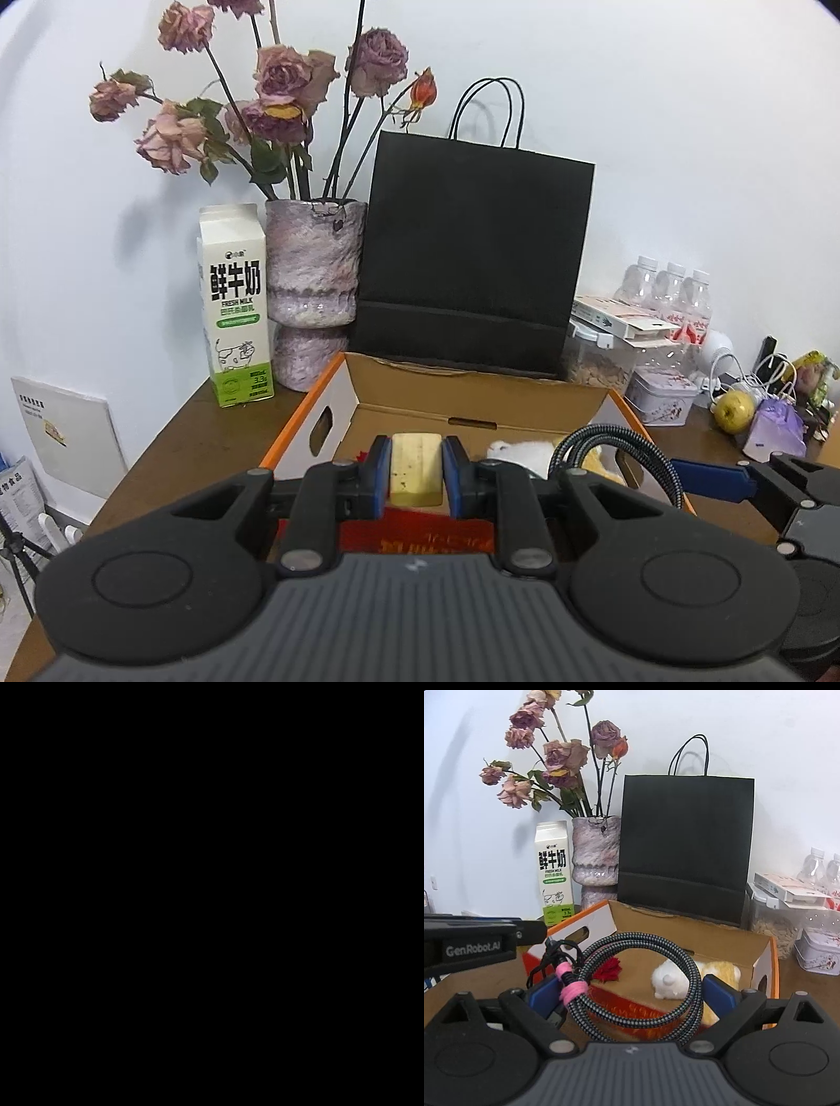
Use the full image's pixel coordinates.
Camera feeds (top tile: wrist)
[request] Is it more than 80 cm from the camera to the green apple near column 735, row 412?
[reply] no
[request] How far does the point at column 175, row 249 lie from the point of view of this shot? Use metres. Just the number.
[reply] 0.524
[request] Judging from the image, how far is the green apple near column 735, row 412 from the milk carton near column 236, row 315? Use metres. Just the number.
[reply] 0.701
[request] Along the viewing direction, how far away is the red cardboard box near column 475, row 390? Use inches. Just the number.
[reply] 17.5
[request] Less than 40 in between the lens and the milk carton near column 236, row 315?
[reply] yes
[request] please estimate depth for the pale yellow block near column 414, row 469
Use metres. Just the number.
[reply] 0.129
